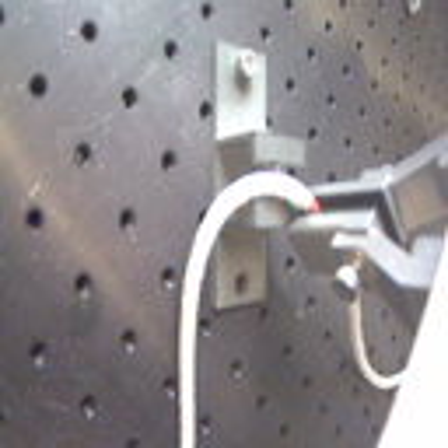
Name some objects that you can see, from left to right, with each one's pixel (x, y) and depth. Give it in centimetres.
gray metal bracket: [243, 141], 13.5 cm
silver screw: [250, 61], 15.6 cm

